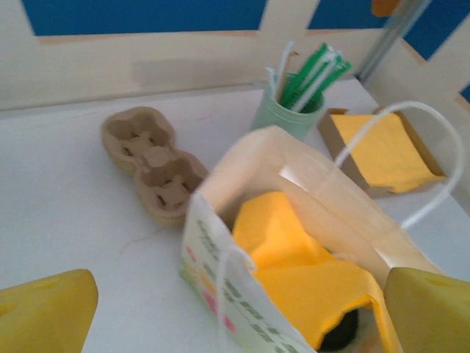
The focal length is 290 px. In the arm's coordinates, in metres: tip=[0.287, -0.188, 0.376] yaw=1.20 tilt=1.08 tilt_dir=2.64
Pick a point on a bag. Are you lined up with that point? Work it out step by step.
Bag: at (242, 294)
Where the gripper would land if lowered straight down: below the picture
Error right in the picture ≈ 0.037 m
Error up in the picture ≈ 0.032 m
Picture right, in the arm's axes = (cos(yaw), sin(yaw)) = (cos(1.20), sin(1.20)) = (0.362, 0.932)
Picture up, in the arm's axes = (-sin(yaw), cos(yaw)) = (-0.932, 0.362)
Move = error right × picture right + error up × picture up = 0.037 × (0.362, 0.932) + 0.032 × (-0.932, 0.362) = (-0.016, 0.046) m
Goal = tip + move = (0.287, -0.188) + (-0.016, 0.046) = (0.271, -0.142) m
Distance to move = √((-0.016)² + 0.046²) = 0.049 m
Lined up (within 0.02 m)? 0.049 ≥ 0.02, so no
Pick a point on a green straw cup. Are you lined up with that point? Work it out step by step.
Green straw cup: at (288, 113)
Where the gripper would land if lowered straight down: below the picture
Error right in the picture ≈ 0.131 m
Error up in the picture ≈ 0.322 m
Picture right, in the arm's axes = (cos(yaw), sin(yaw)) = (cos(1.20), sin(1.20)) = (0.362, 0.932)
Picture up, in the arm's axes = (-sin(yaw), cos(yaw)) = (-0.932, 0.362)
Move = error right × picture right + error up × picture up = 0.131 × (0.362, 0.932) + 0.322 × (-0.932, 0.362) = (-0.253, 0.239) m
Goal = tip + move = (0.287, -0.188) + (-0.253, 0.239) = (0.034, 0.051) m
Distance to move = √((-0.253)² + 0.239²) = 0.348 m
Lined up (within 0.02 m)? 0.348 ≥ 0.02, so no
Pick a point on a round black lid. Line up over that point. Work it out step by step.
Round black lid: at (340, 332)
Where the gripper would land if lowered straight down: below the picture
Error right in the picture ≈ 0.162 m
Error up in the picture ≈ 0.016 m
Picture right, in the arm's axes = (cos(yaw), sin(yaw)) = (cos(1.20), sin(1.20)) = (0.362, 0.932)
Picture up, in the arm's axes = (-sin(yaw), cos(yaw)) = (-0.932, 0.362)
Move = error right × picture right + error up × picture up = 0.162 × (0.362, 0.932) + 0.016 × (-0.932, 0.362) = (0.044, 0.157) m
Goal = tip + move = (0.287, -0.188) + (0.044, 0.157) = (0.331, -0.031) m
Distance to move = √(0.044² + 0.157²) = 0.163 m
Lined up already (within 0.02 m)? 0.163 ≥ 0.02, so no
